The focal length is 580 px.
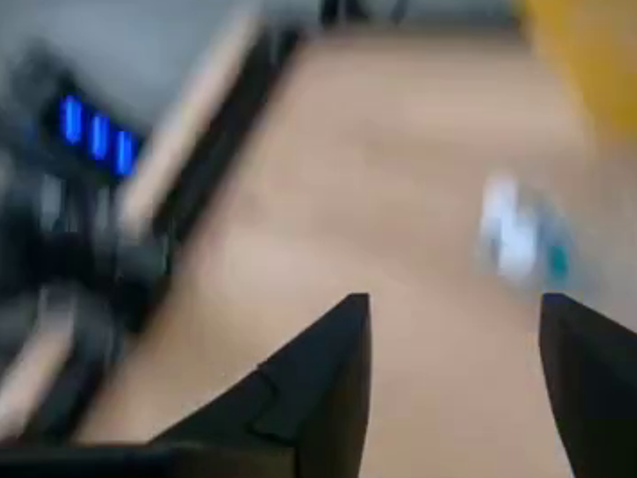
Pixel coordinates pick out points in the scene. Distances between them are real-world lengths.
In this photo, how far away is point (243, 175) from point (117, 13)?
12.112 feet

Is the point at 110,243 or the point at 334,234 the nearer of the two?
the point at 334,234

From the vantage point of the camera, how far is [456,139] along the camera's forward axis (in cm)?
50.0

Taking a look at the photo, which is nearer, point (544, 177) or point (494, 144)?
point (544, 177)

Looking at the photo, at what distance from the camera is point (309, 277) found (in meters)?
0.54

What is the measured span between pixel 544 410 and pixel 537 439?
18 millimetres

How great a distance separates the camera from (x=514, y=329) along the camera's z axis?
389 millimetres

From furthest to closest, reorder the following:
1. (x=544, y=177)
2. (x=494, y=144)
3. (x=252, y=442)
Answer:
(x=494, y=144) > (x=544, y=177) > (x=252, y=442)

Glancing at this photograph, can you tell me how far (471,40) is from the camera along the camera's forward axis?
0.54 metres

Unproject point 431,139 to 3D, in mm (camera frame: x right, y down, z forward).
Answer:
(103, -91, 519)

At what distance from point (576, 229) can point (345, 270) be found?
0.20 metres

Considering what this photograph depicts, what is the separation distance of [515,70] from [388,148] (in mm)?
137

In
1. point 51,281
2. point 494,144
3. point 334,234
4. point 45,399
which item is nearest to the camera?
point 494,144

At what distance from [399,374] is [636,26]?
283mm

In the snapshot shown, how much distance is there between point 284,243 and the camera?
0.58 meters

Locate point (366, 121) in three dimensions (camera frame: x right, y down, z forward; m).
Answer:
(0.050, -0.119, 0.587)

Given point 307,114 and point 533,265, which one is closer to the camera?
point 533,265

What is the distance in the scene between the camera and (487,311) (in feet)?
1.34

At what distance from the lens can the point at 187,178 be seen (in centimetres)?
71.9

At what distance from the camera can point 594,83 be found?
30.7 cm

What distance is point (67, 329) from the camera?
0.75 metres

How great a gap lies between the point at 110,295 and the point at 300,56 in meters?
0.35

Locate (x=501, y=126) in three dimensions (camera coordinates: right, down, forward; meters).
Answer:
(0.155, -0.095, 0.474)
